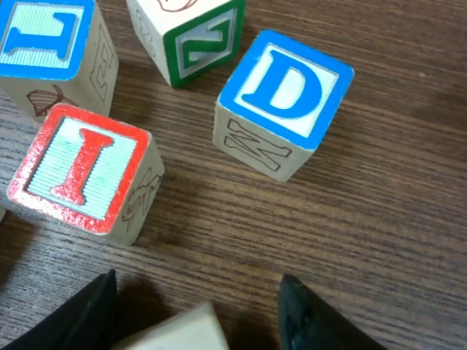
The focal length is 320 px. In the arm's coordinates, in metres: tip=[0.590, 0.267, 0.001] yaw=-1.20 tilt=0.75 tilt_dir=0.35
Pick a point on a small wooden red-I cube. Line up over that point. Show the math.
Small wooden red-I cube: pixel (87, 180)
Where the gripper would land: (196, 288)
Gap right in the picture ~ -0.030 m
Gap up in the picture ~ 0.028 m
Picture right, in the arm's axes = (cos(yaw), sin(yaw)) = (cos(-1.20), sin(-1.20)) = (0.362, -0.932)
Picture up, in the arm's axes = (-sin(yaw), cos(yaw)) = (0.932, 0.362)
Move = gap right * picture right + gap up * picture up = -0.030 * (0.362, -0.932) + 0.028 * (0.932, 0.362) = (0.015, 0.038) m
Goal = tip + move = (0.590, 0.267) + (0.015, 0.038) = (0.605, 0.305) m
Distance to move = sqrt(0.015**2 + 0.038**2) = 0.041 m
Lined up to begin with (within 0.02 m)? 0.041 >= 0.02, so no
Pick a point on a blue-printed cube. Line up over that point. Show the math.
Blue-printed cube: pixel (285, 88)
Where the gripper would land: (196, 288)
Gap right in the picture ~ 0.025 m
Gap up in the picture ~ 0.055 m
Picture right, in the arm's axes = (cos(yaw), sin(yaw)) = (cos(-1.20), sin(-1.20)) = (0.362, -0.932)
Picture up, in the arm's axes = (-sin(yaw), cos(yaw)) = (0.932, 0.362)
Move = gap right * picture right + gap up * picture up = 0.025 * (0.362, -0.932) + 0.055 * (0.932, 0.362) = (0.060, -0.003) m
Goal = tip + move = (0.590, 0.267) + (0.060, -0.003) = (0.650, 0.264) m
Distance to move = sqrt(0.060**2 + (-0.003)**2) = 0.060 m
Lined up to begin with (within 0.02 m)? 0.060 >= 0.02, so no
